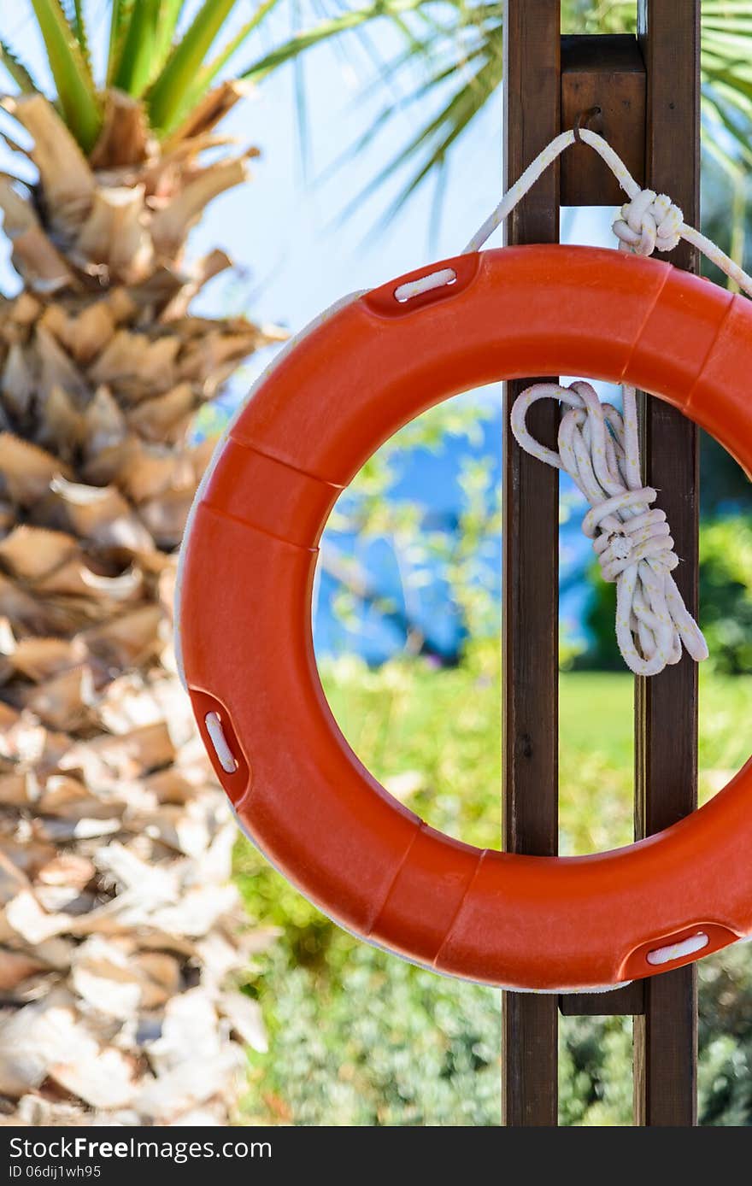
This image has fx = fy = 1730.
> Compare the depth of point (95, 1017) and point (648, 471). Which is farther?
Point (95, 1017)
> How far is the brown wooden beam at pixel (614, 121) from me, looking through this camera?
1.63 meters
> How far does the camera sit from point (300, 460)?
1.58 meters
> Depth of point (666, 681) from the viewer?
1.64 meters
